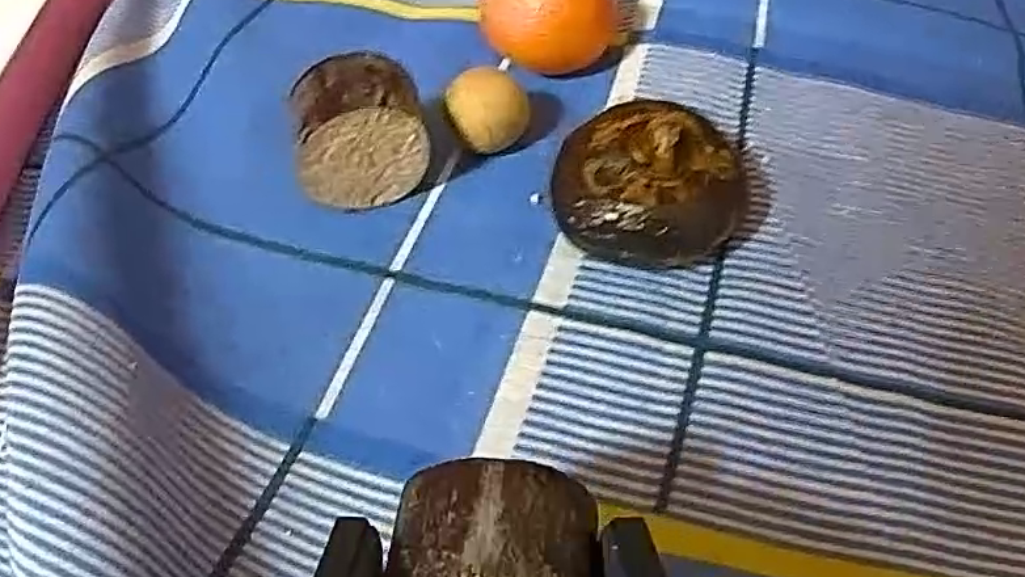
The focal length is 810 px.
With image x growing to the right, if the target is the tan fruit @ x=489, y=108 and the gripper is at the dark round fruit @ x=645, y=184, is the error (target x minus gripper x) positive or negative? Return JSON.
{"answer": "negative"}

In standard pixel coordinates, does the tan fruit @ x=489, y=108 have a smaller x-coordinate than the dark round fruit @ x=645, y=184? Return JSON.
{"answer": "yes"}

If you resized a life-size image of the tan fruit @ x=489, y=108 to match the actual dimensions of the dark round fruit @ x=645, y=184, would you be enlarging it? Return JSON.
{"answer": "yes"}

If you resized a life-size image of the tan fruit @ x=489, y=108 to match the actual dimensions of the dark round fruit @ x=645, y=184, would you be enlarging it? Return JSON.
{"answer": "yes"}

